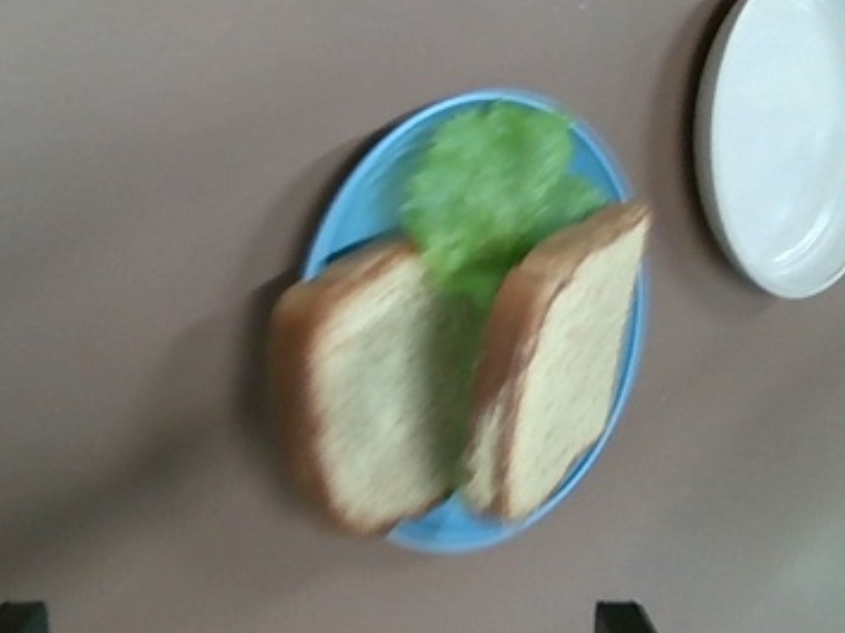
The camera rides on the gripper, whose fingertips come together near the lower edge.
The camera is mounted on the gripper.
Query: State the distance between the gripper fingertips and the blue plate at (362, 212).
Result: 20.9 cm
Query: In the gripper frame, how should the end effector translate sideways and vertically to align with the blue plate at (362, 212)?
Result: 0.2 cm right and 6.8 cm up
